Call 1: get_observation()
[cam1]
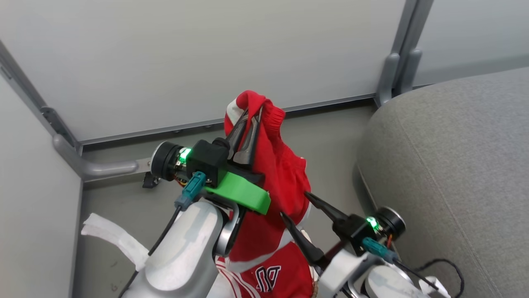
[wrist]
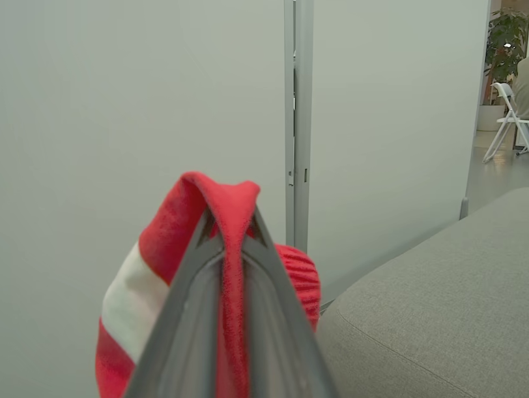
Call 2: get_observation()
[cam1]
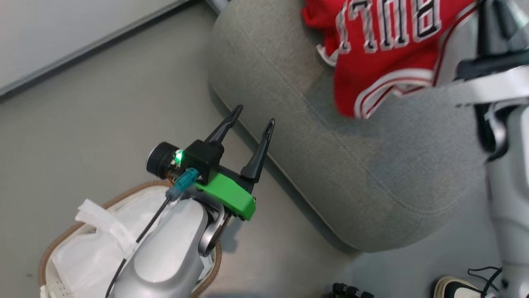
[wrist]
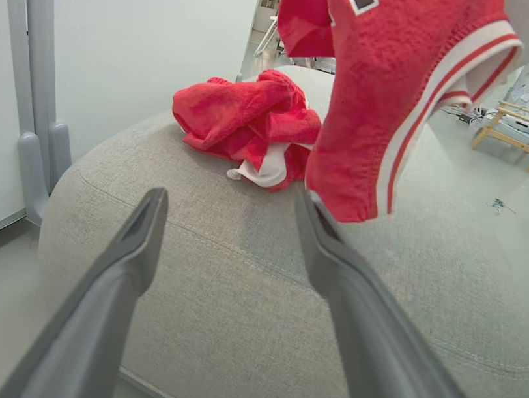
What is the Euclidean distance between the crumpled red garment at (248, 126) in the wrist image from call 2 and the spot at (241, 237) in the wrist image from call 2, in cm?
11.3 cm
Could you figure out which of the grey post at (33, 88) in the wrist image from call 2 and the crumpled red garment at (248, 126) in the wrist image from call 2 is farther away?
the grey post
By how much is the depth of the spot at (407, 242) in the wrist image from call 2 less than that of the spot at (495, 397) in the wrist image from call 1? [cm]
6.0 cm
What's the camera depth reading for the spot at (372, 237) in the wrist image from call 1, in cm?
107.1 cm
